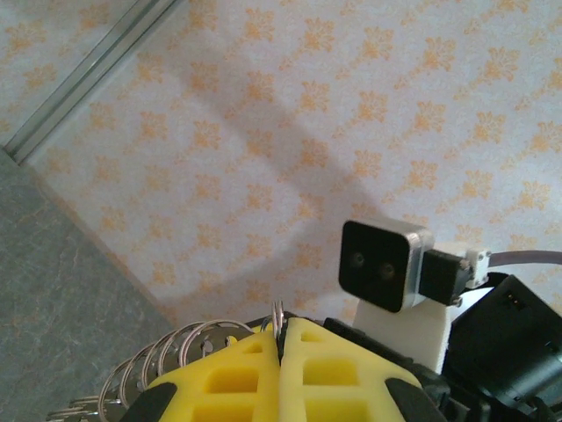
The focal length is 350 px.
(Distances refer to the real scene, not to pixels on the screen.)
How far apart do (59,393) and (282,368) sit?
480mm

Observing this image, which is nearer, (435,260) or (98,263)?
(435,260)

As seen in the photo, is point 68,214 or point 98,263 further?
point 68,214

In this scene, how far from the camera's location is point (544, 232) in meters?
0.591

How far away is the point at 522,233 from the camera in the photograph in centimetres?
59.5

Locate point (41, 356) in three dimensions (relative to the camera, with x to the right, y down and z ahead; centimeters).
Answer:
(-29.4, 18.1, 42.8)

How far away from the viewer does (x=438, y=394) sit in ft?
0.455

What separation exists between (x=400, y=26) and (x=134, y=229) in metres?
0.577

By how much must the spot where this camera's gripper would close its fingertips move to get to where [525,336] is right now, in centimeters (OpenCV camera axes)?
(13.9, 3.5, 9.9)

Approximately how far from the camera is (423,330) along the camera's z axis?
0.173m

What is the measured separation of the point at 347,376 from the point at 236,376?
0.90 inches

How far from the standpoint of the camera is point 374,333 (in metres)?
0.192

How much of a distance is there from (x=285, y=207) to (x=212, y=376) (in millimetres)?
556

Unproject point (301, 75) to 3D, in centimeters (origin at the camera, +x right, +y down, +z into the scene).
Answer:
(4.1, -22.2, 56.1)

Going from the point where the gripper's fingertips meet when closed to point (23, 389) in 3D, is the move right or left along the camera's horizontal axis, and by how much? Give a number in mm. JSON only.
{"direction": "left", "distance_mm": 291}

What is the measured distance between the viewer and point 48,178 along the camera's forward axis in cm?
64.8

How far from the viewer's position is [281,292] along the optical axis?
0.668 meters

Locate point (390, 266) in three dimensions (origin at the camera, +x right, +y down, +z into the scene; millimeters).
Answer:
(56, 27, 169)

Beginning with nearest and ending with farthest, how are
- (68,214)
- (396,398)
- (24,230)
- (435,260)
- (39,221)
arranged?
(396,398) → (435,260) → (24,230) → (39,221) → (68,214)

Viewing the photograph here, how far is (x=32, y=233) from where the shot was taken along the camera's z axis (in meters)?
0.529

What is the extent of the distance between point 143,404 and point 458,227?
25.37 inches

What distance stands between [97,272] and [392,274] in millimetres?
557

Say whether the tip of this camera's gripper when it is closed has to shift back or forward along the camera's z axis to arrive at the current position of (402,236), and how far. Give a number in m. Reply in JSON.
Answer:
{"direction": "forward", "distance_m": 0.069}

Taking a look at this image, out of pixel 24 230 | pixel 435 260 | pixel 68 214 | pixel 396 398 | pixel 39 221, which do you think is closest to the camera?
pixel 396 398

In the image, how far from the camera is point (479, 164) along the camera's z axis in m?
0.570

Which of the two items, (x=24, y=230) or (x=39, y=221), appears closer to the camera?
(x=24, y=230)

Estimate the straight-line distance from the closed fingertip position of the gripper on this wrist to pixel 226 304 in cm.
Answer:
61.9
